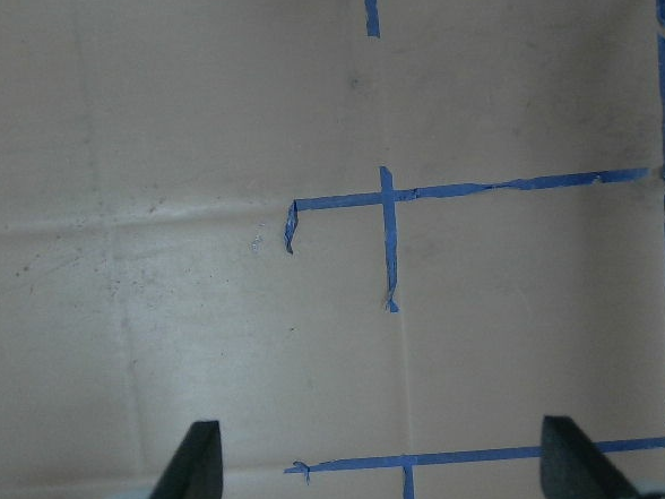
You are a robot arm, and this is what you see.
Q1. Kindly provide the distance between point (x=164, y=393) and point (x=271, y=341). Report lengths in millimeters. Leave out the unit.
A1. 111

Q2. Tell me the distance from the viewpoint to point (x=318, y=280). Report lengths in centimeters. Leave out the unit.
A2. 47

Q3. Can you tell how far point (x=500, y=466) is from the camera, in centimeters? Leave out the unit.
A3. 48

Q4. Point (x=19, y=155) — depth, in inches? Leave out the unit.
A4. 18

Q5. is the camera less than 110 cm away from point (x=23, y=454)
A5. yes

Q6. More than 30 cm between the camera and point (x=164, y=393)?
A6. yes

